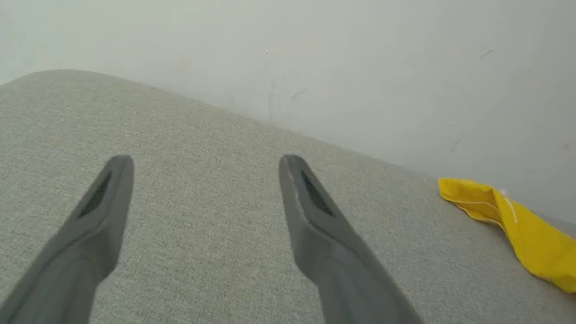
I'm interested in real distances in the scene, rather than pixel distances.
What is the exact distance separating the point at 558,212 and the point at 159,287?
23.71 inches

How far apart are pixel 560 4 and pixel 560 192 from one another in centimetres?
26.7

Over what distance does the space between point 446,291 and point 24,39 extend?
682mm

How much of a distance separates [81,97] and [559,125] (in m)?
0.59

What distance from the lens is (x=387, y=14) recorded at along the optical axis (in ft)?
1.58

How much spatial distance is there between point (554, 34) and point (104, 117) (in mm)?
519

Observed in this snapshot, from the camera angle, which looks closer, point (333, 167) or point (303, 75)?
point (333, 167)

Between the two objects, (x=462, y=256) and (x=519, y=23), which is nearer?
(x=462, y=256)

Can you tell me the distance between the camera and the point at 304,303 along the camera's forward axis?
23.8 centimetres

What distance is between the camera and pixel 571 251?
0.34 meters

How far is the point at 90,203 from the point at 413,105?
52.0cm

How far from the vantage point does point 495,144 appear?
1.853 ft

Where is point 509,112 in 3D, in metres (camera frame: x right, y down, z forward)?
(0.285, -0.067, 0.537)

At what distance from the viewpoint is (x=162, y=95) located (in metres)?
0.43

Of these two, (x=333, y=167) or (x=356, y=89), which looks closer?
(x=333, y=167)

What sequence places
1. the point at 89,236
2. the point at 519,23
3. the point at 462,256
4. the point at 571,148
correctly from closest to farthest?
the point at 89,236 → the point at 462,256 → the point at 519,23 → the point at 571,148

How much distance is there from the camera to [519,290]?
0.31 m

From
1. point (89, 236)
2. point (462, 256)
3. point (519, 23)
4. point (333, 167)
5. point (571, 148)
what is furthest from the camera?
point (571, 148)

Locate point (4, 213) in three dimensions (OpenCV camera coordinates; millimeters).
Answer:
(-183, 36, 222)

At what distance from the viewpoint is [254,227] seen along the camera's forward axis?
27.6cm

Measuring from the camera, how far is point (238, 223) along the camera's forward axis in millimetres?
275

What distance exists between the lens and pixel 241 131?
39.9 centimetres

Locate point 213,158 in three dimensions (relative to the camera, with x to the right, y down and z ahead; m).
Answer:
(-0.067, -0.002, 0.334)
